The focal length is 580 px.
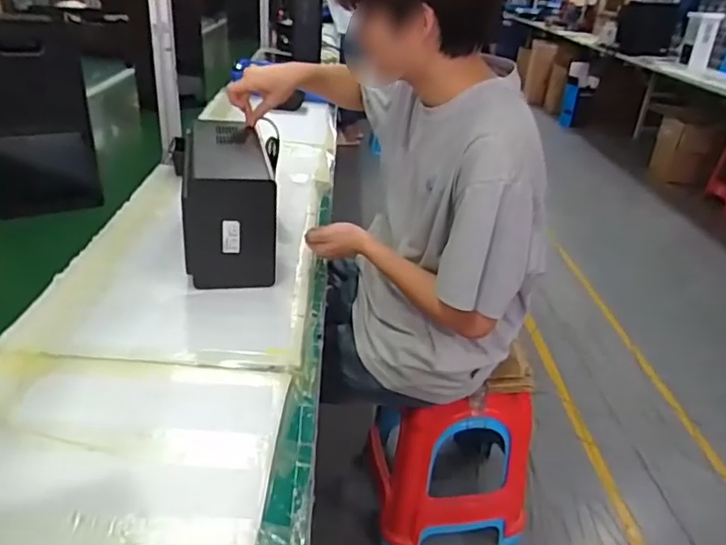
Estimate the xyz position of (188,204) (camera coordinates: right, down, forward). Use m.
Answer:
(-0.266, -0.104, 0.901)

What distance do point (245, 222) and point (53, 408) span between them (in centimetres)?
38.8

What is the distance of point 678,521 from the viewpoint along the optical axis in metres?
1.487

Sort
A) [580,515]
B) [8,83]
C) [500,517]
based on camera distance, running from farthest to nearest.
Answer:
1. [580,515]
2. [500,517]
3. [8,83]

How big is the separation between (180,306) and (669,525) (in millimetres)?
1417

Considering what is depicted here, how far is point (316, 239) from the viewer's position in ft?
3.488

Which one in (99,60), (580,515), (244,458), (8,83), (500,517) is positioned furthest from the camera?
(99,60)

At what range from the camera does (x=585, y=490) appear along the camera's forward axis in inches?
65.20

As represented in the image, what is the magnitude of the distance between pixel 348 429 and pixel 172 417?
3.268 feet

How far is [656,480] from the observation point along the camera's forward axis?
1.630 metres

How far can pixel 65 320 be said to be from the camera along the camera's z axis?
859mm

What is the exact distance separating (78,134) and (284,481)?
93.5 cm

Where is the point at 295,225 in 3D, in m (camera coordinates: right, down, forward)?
(-0.140, -0.097, 1.207)

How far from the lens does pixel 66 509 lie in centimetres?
57.8

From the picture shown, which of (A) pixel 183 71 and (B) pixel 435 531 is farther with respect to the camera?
(A) pixel 183 71

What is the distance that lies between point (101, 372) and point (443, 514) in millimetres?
916

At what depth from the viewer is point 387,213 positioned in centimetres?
116.8

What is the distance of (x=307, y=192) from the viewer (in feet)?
4.687

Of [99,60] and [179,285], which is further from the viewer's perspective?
[99,60]

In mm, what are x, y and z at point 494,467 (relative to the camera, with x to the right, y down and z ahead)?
(378, 560, 1617)

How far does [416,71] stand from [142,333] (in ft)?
1.871

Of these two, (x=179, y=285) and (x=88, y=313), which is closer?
(x=88, y=313)

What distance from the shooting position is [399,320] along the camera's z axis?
3.516 ft
